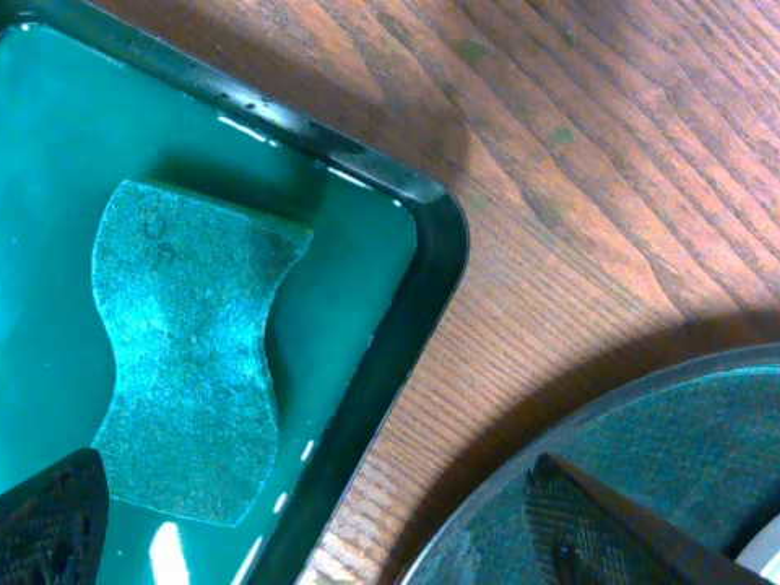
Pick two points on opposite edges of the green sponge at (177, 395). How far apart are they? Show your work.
True size ≈ 11.4 cm
Edges: (159, 511), (209, 198)
Size in the image = √((209 - 159)² + (511 - 198)²) = 317 px
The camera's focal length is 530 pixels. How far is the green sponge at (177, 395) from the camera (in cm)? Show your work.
Depth = focal length × true size / size in the image = 530 × 11.4 / 317 = 19.1 cm
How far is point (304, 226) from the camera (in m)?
0.203
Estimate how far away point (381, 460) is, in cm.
22.3
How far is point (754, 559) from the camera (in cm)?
21.9
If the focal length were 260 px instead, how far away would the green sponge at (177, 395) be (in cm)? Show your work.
Depth = focal length × true size / size in the image = 260 × 11.4 / 317 = 9.4 cm
